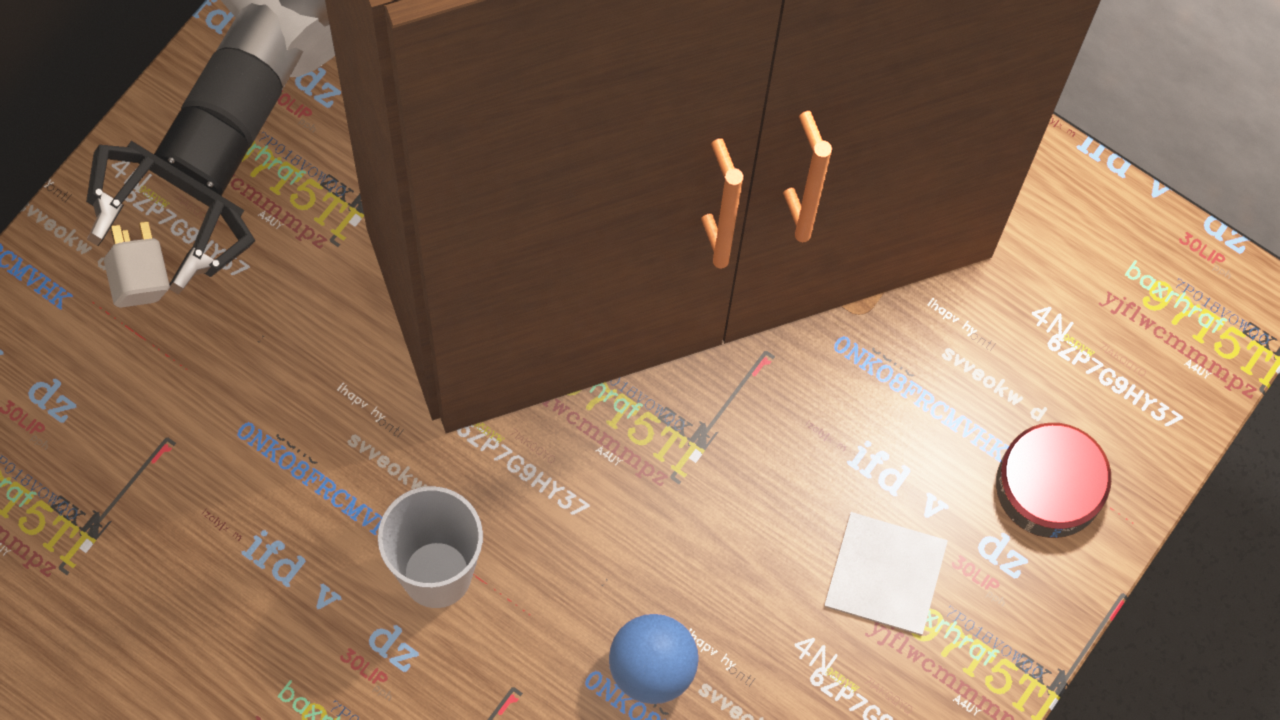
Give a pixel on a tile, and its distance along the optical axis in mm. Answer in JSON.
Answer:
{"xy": [886, 573], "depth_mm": 1990}

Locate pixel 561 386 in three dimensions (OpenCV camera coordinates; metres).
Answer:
(-0.061, 0.020, 2.008)

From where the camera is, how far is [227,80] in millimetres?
1994

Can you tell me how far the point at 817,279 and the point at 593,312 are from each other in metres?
0.200

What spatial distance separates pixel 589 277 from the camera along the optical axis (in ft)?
5.935

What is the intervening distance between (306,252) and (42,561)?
318 millimetres

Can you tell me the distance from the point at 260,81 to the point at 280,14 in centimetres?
5.9

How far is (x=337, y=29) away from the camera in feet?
5.502

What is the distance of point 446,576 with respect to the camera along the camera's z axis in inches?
77.94

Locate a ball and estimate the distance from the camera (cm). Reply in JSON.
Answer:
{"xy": [653, 658], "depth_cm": 190.0}

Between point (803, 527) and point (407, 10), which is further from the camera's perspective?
point (803, 527)

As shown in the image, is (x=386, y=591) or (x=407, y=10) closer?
(x=407, y=10)

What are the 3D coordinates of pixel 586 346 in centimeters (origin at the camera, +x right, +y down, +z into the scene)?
(-4.0, -1.0, 194.2)

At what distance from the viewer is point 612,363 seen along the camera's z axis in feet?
6.559

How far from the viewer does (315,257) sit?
2068 mm

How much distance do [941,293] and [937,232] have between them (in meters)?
0.107

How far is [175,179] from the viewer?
6.499ft

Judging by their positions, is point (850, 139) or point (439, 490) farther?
point (439, 490)

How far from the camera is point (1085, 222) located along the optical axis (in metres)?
2.098
